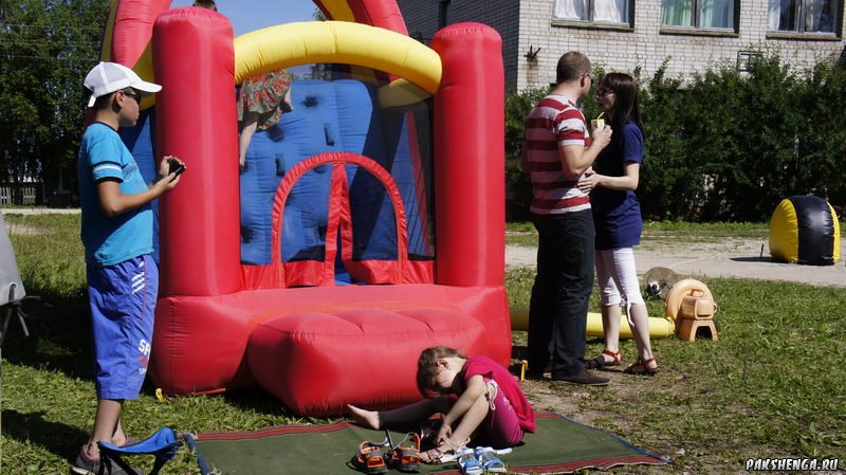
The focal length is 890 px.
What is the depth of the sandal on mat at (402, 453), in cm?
377.5
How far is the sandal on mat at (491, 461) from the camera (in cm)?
382.4
